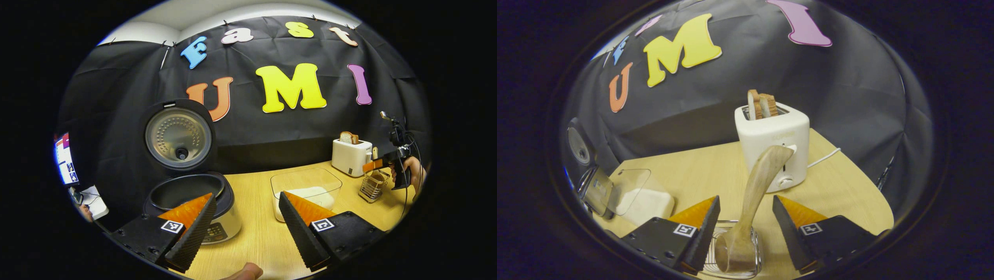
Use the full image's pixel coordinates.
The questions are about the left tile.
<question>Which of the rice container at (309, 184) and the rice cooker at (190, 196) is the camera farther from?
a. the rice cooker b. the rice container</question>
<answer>b</answer>
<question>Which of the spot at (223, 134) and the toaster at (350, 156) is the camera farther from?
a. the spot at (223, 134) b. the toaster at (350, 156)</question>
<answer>a</answer>
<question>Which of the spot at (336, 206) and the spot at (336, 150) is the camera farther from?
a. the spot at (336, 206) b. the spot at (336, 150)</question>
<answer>b</answer>
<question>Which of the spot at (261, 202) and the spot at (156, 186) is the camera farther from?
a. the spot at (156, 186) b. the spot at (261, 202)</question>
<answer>b</answer>
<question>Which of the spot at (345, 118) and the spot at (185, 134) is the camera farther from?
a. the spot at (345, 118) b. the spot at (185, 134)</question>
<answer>a</answer>
